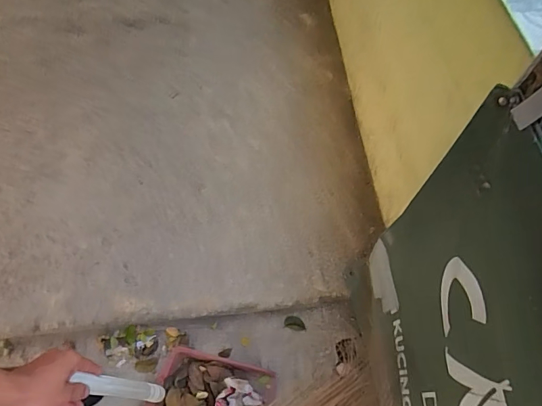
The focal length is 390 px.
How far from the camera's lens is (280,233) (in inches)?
43.94

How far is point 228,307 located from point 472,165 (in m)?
0.68

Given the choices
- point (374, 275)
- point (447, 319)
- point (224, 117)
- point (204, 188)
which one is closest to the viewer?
point (447, 319)

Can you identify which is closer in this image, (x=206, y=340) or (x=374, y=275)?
(x=374, y=275)

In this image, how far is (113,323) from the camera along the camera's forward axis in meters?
0.99

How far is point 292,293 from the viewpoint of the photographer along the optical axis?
40.50 inches

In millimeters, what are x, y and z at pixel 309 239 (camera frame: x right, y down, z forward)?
(108, 103, 1107)

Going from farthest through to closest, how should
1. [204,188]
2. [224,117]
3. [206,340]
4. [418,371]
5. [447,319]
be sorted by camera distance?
1. [224,117]
2. [204,188]
3. [206,340]
4. [418,371]
5. [447,319]

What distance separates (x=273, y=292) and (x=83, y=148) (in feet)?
2.46

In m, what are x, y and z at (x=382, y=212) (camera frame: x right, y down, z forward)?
(0.316, 0.028, 1.105)

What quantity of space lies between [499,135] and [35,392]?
0.66 m

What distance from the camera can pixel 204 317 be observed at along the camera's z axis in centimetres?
102.6

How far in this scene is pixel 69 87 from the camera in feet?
4.37

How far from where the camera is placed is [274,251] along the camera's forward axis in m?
1.08

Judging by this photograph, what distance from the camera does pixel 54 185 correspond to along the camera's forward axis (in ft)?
3.81

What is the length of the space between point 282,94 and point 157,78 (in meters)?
0.44

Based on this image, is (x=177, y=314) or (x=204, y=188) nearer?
(x=177, y=314)

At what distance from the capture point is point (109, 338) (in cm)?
99.7

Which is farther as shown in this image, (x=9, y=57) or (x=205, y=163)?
(x=9, y=57)

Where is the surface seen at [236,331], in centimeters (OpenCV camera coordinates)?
(-9.3, 34.2, 102.6)

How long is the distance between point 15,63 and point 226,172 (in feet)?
2.95

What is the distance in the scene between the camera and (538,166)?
0.45 meters

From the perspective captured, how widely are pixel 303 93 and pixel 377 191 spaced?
0.48 metres
